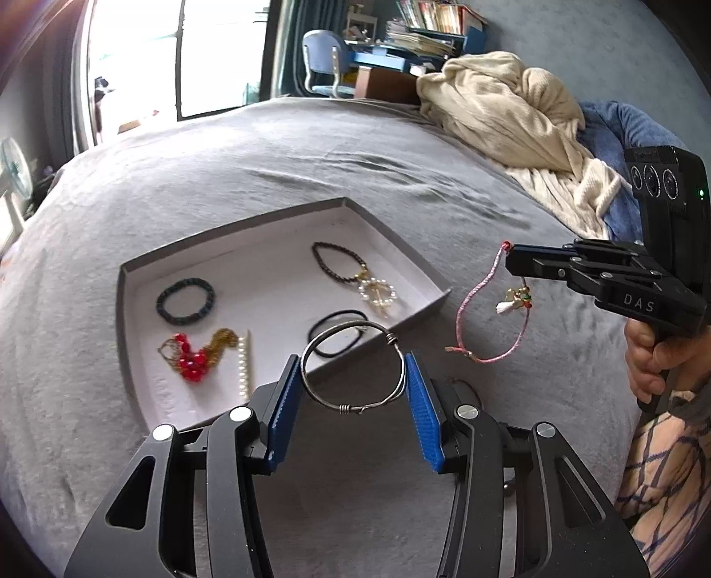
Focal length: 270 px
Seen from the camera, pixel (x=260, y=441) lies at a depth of 6.9 cm.
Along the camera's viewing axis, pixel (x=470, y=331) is 27.3 cm out.
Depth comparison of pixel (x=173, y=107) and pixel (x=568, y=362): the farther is pixel (x=173, y=107).
